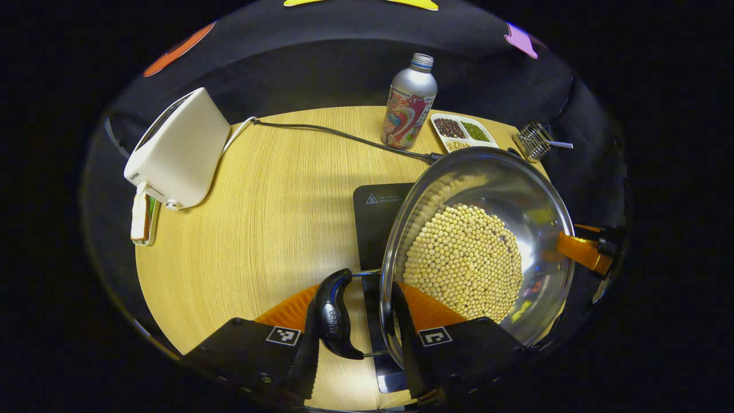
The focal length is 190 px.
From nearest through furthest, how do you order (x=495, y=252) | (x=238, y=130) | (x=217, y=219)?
(x=495, y=252) < (x=217, y=219) < (x=238, y=130)

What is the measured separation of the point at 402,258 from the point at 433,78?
24.5 centimetres

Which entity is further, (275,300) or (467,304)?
(275,300)

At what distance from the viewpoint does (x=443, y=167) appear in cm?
13.7

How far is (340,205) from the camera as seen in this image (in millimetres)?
245

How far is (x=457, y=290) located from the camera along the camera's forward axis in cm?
16.0

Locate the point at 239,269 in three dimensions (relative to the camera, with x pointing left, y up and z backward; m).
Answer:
(0.175, -0.096, -0.199)

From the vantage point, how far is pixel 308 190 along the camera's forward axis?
252mm

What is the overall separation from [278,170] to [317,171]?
0.066 meters

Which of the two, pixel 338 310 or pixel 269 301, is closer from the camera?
pixel 338 310

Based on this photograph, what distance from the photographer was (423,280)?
0.164m

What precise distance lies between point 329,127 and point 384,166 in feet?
0.455

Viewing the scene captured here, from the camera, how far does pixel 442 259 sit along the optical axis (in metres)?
0.174

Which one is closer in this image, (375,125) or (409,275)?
(409,275)

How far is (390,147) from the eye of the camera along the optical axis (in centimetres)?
28.2

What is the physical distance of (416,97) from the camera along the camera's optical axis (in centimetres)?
18.1

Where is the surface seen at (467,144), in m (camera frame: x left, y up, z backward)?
(-0.189, 0.136, -0.283)

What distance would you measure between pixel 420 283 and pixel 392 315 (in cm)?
7.2

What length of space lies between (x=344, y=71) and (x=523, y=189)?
38.4 cm

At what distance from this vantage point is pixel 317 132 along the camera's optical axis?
29.7 centimetres

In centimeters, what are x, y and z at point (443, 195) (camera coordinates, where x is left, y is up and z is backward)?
(-8.1, 1.6, -17.9)

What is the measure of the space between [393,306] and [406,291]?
0.018 metres

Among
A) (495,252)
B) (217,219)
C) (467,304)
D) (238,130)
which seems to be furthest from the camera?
(238,130)
